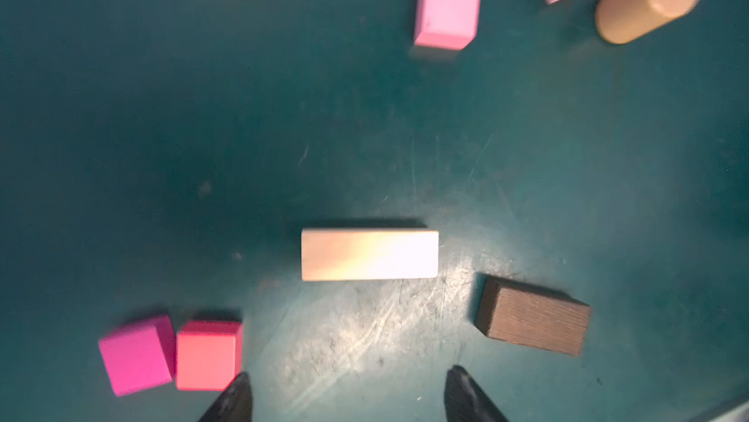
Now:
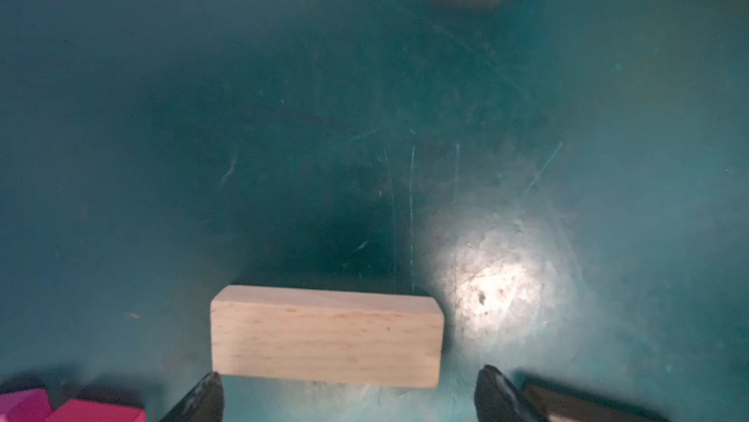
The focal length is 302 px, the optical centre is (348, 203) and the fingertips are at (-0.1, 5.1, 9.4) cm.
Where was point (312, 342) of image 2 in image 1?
[363, 254]
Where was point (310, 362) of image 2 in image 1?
[362, 268]
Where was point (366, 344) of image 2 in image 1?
[396, 251]
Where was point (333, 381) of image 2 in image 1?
[375, 278]
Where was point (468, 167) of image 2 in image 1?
[443, 149]
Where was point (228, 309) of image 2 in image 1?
[312, 237]
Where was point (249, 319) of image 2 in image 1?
[325, 243]
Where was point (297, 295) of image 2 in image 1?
[351, 229]
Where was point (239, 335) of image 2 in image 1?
[319, 253]
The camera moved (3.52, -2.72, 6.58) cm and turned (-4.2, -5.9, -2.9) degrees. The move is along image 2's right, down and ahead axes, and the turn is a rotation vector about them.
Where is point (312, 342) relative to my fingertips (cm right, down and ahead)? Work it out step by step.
Same point in image 1: (363, 254)
Lens distortion: small
With the camera's turn undone = (363, 254) rotated by (4.2, 5.9, 2.9) degrees = (392, 233)
Parallax in y = 233 - 342 = -109 px
Pixels from centre = 233 - 203 = 30 px
Depth = (focal length · move down - pixels from centre · move ahead) / parallax = (302 · (-2.72) - 30 · 6.58) / (-109) = (-821.44 - 197.4) / (-109) = -1018.84 / (-109) = 9.3 cm
Right of the camera ≈ -1.1 cm
Down from the camera ≈ 4.0 cm
From the fingertips = (right, down, depth) - fingertips = (-1.1, 4.0, 9.3) - (-0.1, 5.1, 9.4) = (-1.0, -1.1, -0.1) cm
Between the fingers? yes
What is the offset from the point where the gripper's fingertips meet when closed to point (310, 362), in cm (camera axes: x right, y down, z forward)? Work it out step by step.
Same point in image 1: (362, 268)
Lens distortion: small
With the camera's turn undone = (362, 268) rotated by (4.2, 5.9, 2.9) degrees = (390, 247)
Parallax in y = 247 - 362 = -115 px
Pixels from centre = 247 - 203 = 44 px
Depth = (focal length · move down - pixels from centre · move ahead) / parallax = (302 · (-2.72) - 44 · 6.58) / (-115) = (-821.44 - 289.52) / (-115) = -1110.96 / (-115) = 9.7 cm
Right of the camera ≈ -1.2 cm
Down from the camera ≈ 4.7 cm
From the fingertips = (right, down, depth) - fingertips = (-1.2, 4.7, 9.7) - (-0.1, 5.1, 9.4) = (-1.1, -0.4, 0.3) cm
Between the fingers? yes
